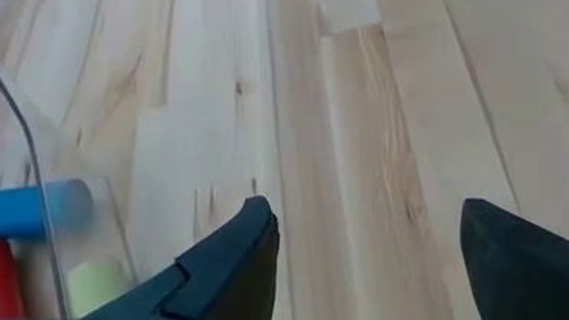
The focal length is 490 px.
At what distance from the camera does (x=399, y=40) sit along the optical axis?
0.315 metres

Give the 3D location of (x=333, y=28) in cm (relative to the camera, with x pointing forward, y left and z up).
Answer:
(33.7, -3.5, 9.1)

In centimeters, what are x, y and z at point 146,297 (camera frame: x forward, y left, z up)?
(6.6, 1.8, -1.8)

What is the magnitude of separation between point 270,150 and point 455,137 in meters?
0.110

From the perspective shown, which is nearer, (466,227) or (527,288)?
(527,288)

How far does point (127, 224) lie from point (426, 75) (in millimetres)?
204

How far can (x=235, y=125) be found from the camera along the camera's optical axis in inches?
12.60

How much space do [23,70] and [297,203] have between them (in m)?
0.271

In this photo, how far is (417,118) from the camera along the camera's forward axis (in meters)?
0.283

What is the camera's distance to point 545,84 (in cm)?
26.9

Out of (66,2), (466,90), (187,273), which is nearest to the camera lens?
(187,273)

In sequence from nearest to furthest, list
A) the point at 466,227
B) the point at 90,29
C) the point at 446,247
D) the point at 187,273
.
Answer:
the point at 187,273 → the point at 466,227 → the point at 446,247 → the point at 90,29

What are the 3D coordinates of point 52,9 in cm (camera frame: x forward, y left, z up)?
(44.3, 20.3, 13.2)

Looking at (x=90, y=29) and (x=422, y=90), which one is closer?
(x=422, y=90)

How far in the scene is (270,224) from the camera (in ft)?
0.306

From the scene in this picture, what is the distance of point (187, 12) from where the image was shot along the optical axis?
0.390m

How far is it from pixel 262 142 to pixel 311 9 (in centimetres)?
11.3

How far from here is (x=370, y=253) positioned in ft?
0.830

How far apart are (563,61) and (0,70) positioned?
42.2cm

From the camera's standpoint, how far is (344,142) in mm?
290

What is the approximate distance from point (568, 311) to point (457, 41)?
26.5 cm

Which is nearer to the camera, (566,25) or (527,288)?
(527,288)

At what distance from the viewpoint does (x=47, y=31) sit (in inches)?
16.90
